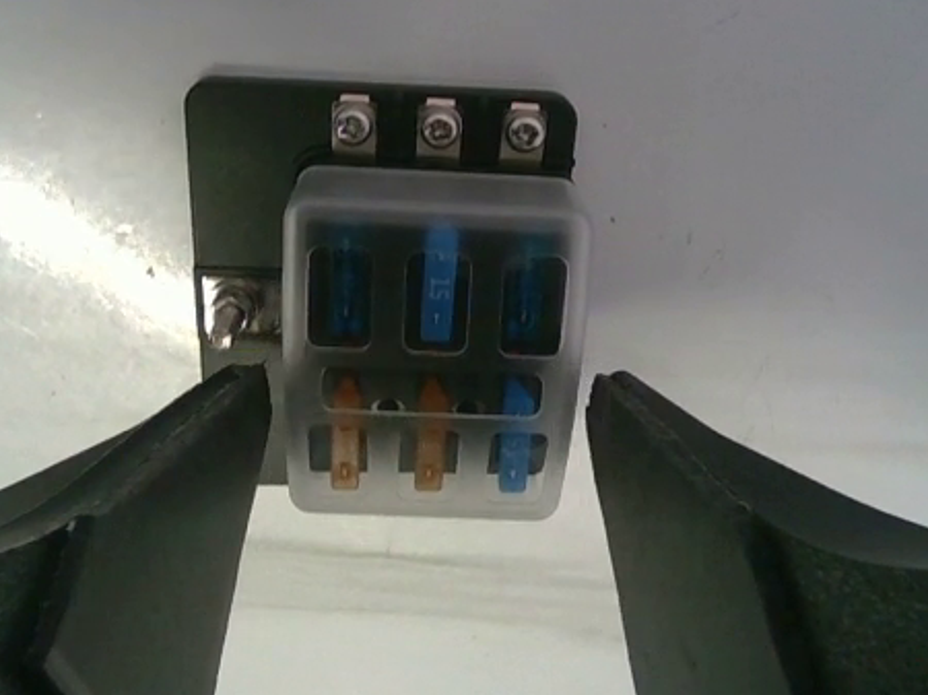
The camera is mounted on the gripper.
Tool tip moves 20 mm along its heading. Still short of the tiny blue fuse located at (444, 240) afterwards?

no

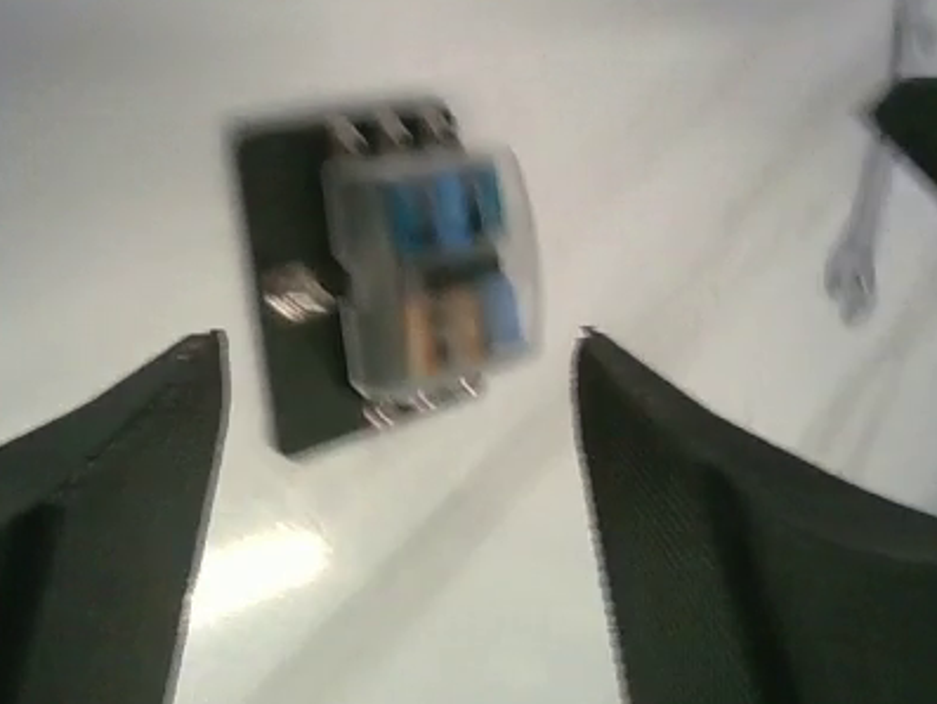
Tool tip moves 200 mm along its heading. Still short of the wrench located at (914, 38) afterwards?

yes

